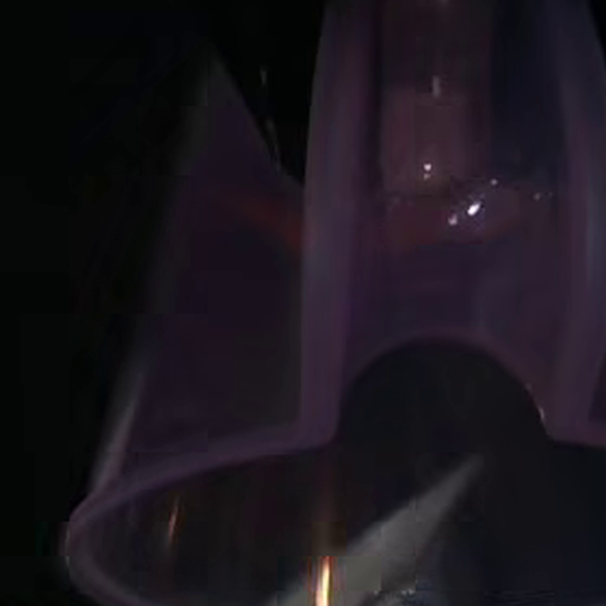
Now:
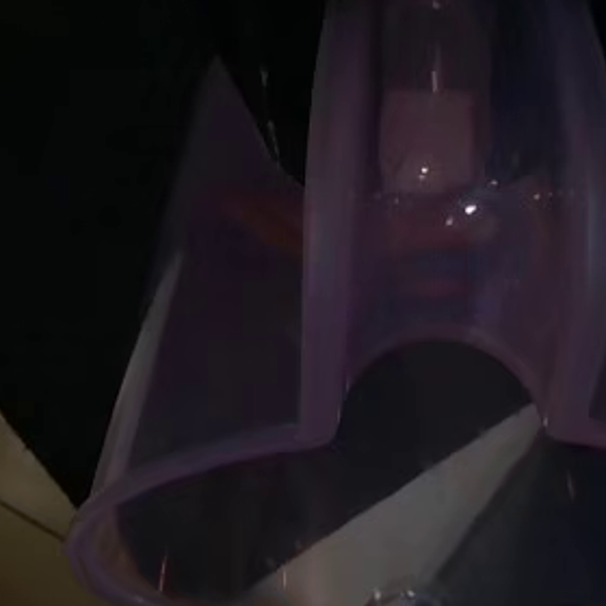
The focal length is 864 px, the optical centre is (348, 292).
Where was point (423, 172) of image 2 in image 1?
moved
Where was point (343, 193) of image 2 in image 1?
on the gripper
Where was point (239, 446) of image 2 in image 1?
on the gripper
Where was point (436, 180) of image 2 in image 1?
moved
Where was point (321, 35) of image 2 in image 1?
on the gripper
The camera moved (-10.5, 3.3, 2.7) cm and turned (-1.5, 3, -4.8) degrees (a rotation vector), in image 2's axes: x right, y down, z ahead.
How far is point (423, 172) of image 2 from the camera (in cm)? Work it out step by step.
In image 1: it moved, so can't triangulate
Depth ≈ 7.7 cm
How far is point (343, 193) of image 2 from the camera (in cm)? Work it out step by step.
In image 1: it moves with the camera, so can't triangulate
Depth ≈ 7.0 cm
